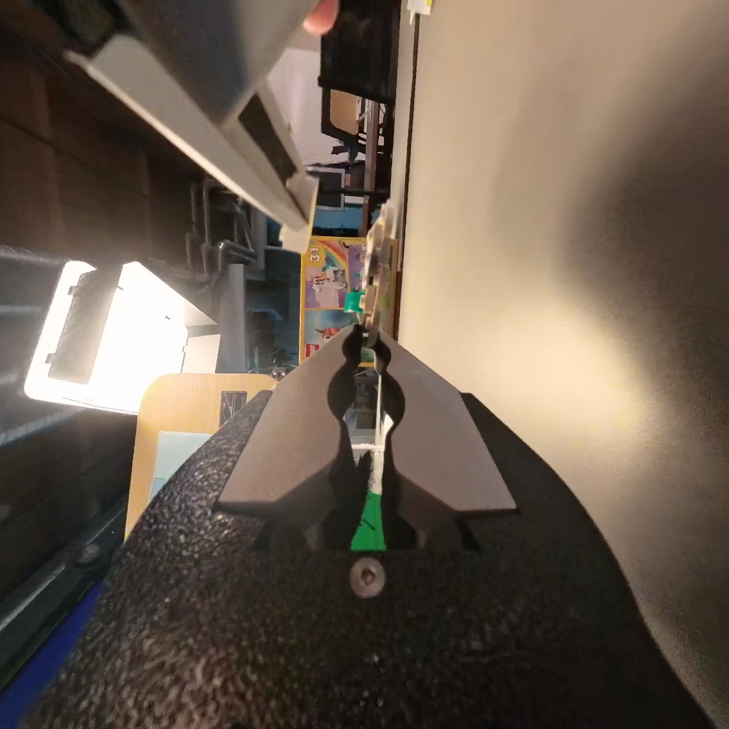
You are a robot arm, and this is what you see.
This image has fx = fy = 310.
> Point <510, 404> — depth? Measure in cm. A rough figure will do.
14 centimetres
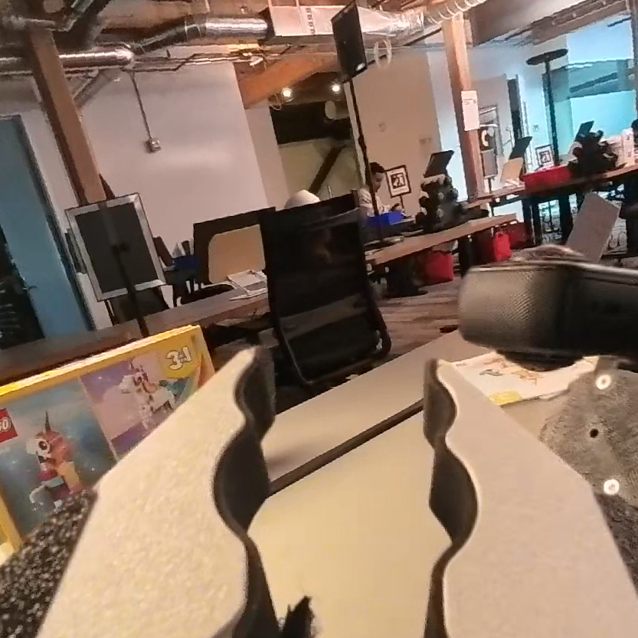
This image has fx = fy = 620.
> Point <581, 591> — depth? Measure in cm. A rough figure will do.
7 centimetres
